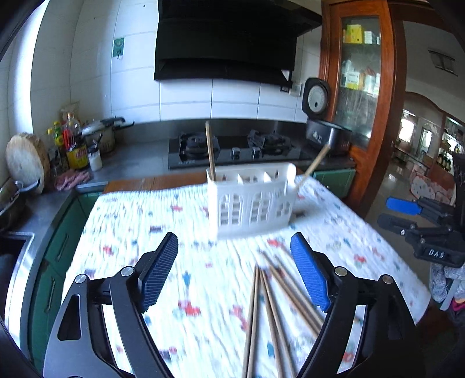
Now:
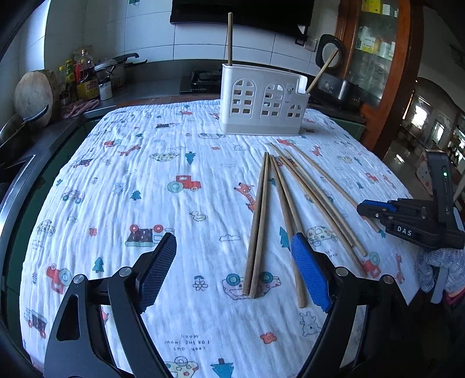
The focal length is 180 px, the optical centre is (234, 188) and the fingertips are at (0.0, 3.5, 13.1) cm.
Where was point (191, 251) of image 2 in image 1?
[200, 365]
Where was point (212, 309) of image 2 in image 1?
out of view
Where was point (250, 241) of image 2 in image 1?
[244, 356]
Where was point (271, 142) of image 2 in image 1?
[260, 248]
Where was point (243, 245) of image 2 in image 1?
[239, 360]
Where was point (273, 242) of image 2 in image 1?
[262, 355]
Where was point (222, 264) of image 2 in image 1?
[224, 373]
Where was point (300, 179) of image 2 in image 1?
[286, 291]
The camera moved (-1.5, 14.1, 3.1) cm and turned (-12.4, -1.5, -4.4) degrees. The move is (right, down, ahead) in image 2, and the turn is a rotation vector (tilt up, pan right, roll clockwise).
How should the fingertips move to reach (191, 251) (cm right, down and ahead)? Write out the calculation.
In image 1: (200, 365)
Lens distortion: too large to triangulate
Depth ~ 17.1 cm
Right of the camera ~ -4.4 cm
Down from the camera ~ 6.5 cm
From the fingertips = (right, down, depth) - fingertips = (-4.4, 6.5, 17.1) - (0.0, 3.5, 13.1) = (-4.4, 3.0, 4.0) cm
Would the fingertips close on that exact spot? no
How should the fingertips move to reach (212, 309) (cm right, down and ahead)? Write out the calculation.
In image 1: out of view, so can't triangulate
Depth ~ 13.0 cm
Right of the camera ~ -1.9 cm
Down from the camera ~ 10.6 cm
From the fingertips = (right, down, depth) - fingertips = (-1.9, 10.6, 13.0) - (0.0, 3.5, 13.1) = (-1.9, 7.1, -0.1) cm
Would the fingertips close on that exact spot? no
